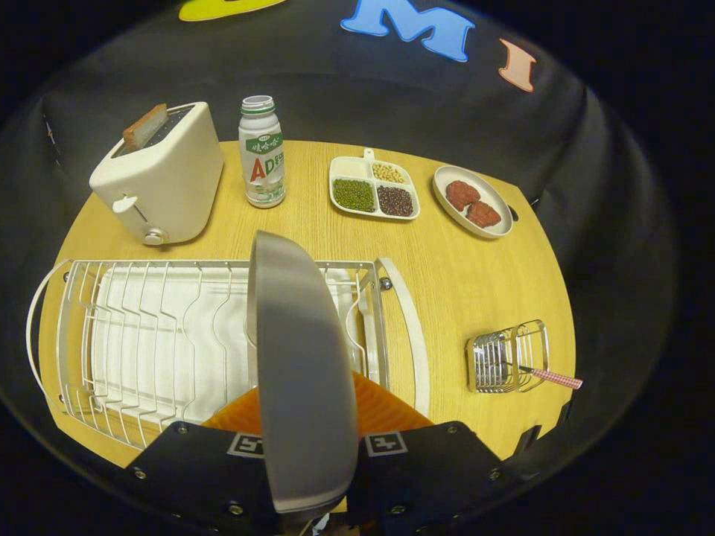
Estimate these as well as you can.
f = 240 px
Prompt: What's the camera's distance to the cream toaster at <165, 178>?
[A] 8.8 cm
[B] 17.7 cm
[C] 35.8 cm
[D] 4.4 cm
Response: B

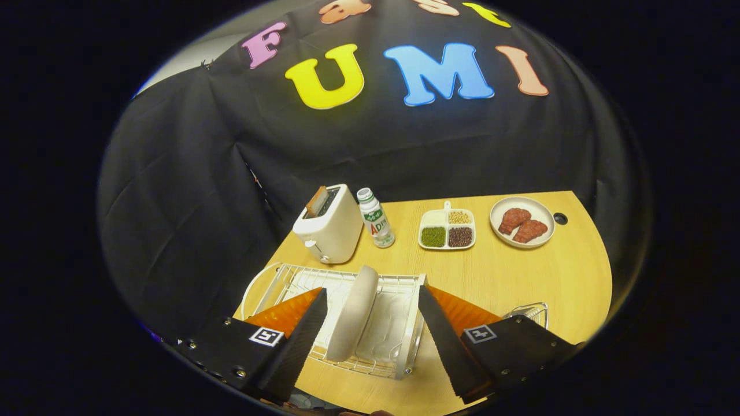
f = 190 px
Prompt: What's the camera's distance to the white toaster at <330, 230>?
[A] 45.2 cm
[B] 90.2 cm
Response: A

